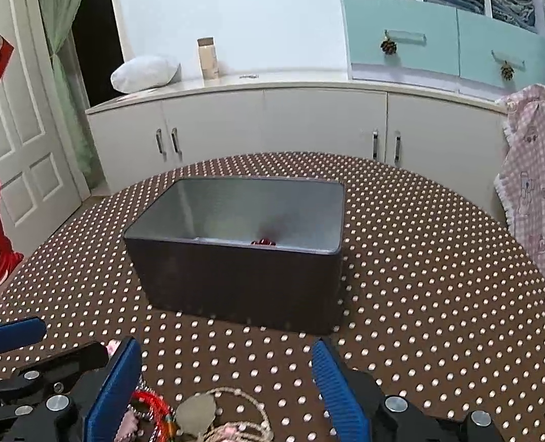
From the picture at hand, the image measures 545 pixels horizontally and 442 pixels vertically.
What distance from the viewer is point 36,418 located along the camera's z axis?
0.160 ft

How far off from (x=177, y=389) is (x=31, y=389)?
0.319ft

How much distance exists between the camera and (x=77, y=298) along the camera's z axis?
9.09 inches

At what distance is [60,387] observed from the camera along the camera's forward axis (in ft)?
0.305

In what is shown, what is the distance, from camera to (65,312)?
21.6cm

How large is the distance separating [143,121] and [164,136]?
4.12 inches

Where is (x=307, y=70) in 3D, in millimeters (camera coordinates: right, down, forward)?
(173, -672, 1286)

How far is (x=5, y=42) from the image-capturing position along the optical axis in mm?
1149

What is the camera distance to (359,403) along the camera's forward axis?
7.3 cm

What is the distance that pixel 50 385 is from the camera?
0.089 meters

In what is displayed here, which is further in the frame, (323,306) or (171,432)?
(323,306)

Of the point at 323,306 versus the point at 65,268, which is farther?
the point at 65,268

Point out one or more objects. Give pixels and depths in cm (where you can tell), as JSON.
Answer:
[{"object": "metal tin", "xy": [242, 262], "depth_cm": 17.6}, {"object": "cord necklace", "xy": [267, 440]}, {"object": "dotted table", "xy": [430, 298], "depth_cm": 21.4}]

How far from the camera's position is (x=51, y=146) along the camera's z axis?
1.733 meters

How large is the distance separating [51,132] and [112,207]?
1.956m

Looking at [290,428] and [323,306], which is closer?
[290,428]

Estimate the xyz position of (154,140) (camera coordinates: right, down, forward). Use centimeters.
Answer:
(-43.0, -31.3, 109.9)

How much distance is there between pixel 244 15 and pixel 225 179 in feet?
4.275
